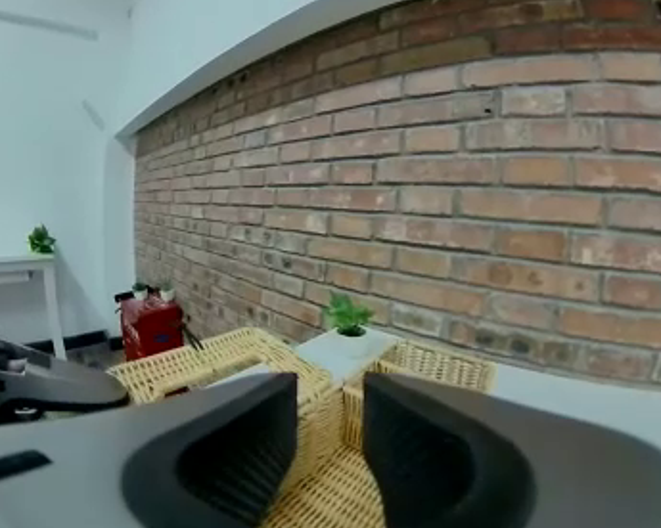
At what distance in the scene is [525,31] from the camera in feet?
1.101

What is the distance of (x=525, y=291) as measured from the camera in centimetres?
41.5

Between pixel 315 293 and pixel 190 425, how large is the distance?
0.626 meters

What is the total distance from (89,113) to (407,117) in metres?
1.921

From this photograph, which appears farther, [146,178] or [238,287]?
[146,178]

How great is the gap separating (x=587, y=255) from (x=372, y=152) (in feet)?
1.387

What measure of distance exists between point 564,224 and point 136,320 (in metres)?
1.373

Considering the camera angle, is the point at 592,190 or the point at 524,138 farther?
the point at 524,138

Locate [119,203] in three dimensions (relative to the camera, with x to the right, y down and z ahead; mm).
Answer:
(-1319, -348, 1540)

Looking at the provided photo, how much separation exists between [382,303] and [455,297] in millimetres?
148

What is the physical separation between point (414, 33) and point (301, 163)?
0.387m

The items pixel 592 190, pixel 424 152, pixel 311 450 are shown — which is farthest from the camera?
pixel 424 152

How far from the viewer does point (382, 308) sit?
1.915 ft

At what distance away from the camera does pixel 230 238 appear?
0.895 meters

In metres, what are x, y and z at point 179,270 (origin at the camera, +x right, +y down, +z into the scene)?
(-0.655, 0.039, 1.174)

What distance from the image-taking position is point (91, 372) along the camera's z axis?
0.159 metres

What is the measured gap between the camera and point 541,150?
369 mm

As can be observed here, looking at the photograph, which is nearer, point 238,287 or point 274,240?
point 274,240

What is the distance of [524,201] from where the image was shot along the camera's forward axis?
0.399 meters

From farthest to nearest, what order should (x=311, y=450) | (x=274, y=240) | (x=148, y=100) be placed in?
(x=148, y=100), (x=274, y=240), (x=311, y=450)

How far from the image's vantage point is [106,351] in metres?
1.552

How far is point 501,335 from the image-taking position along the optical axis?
0.446 meters

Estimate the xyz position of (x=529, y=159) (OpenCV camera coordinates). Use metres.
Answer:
(0.315, -0.157, 0.383)
